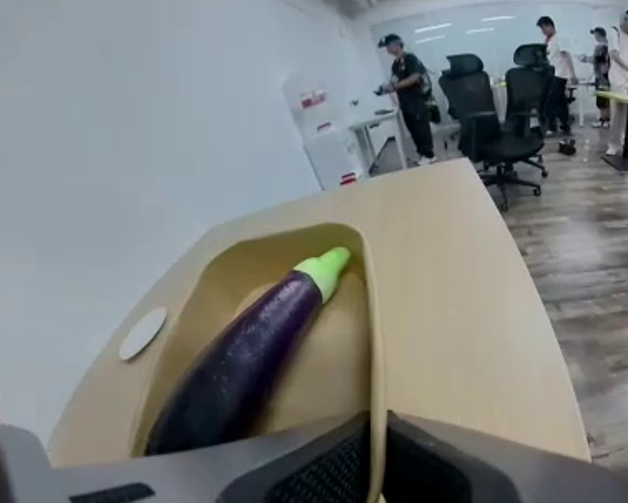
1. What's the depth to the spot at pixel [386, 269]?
About 0.338 metres
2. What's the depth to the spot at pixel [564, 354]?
About 0.566 metres
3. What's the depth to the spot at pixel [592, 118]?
About 2.169 metres
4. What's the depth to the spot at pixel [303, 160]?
About 1.801 metres
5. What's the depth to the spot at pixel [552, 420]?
About 0.099 metres
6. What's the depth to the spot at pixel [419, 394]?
About 0.175 metres
